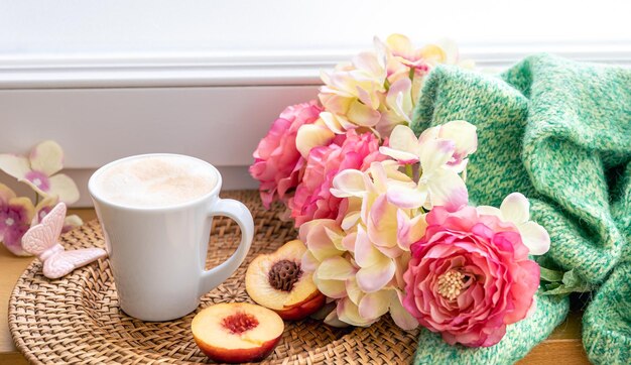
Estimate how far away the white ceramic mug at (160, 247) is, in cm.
92.3
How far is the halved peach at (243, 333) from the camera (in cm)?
90.7
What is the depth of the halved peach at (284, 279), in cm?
96.5
